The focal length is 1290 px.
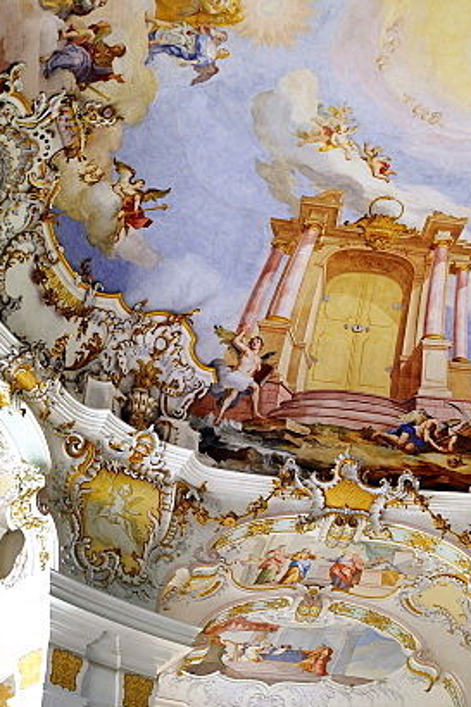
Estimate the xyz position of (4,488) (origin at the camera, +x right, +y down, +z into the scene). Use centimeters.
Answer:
(-322, 189, 1816)

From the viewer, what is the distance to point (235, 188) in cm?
1775

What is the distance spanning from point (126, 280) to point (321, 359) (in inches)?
126

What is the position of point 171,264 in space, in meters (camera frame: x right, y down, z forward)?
(-0.88, -1.23, 17.91)

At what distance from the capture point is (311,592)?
20113mm

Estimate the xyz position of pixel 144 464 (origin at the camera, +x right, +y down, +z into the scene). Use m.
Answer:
(-1.25, 1.52, 17.69)

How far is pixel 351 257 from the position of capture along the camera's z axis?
18.5 metres

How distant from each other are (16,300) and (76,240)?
3.97 ft

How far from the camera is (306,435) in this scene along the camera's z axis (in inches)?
747

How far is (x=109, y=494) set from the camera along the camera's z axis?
17.4 m

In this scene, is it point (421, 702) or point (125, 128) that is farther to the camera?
point (421, 702)

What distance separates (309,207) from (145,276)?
2.50 meters

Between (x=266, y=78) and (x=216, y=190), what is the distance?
5.57 feet

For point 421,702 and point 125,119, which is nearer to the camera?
point 125,119

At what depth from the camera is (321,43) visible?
16.7m

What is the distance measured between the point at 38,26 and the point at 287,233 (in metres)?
4.76

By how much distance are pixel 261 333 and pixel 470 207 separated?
3.48m

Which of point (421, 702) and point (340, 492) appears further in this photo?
point (421, 702)

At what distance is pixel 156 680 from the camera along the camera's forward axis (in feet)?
55.5

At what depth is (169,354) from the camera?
1825cm

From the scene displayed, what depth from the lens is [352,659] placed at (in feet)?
72.5
